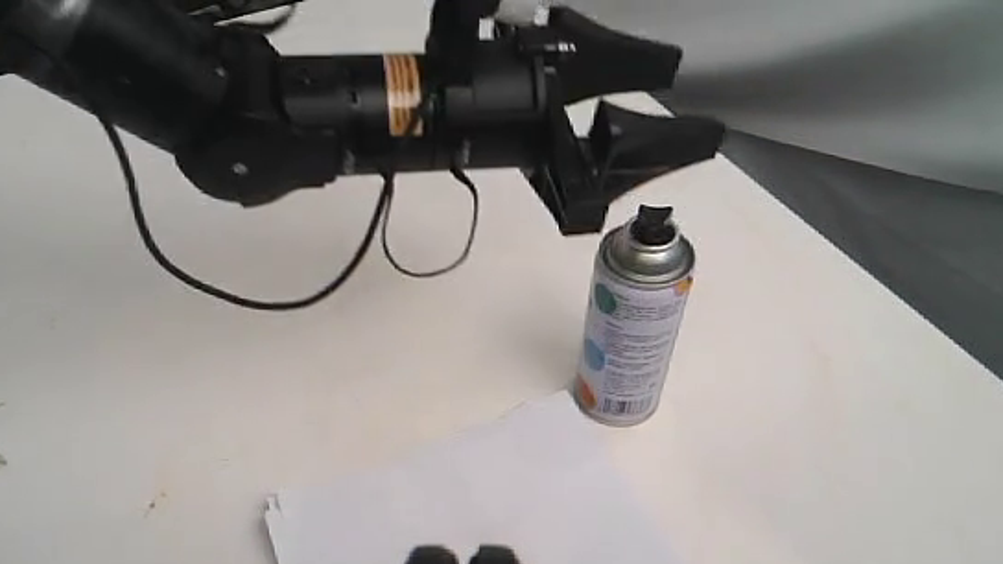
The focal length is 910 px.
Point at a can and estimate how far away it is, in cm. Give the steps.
Pixel: (640, 286)
Edges: (588, 305), (678, 324)
Apparent span = √((678 − 588)² + (324 − 305)²) = 92 px
Physical span ≈ 5.7 cm
Depth = focal length × physical span ÷ apparent span = 910 × 5.7 ÷ 92 = 56.4 cm
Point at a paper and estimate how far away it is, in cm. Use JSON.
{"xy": [530, 483], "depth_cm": 59.9}
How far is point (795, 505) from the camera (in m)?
0.592
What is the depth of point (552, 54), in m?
0.463
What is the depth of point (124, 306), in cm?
71.3
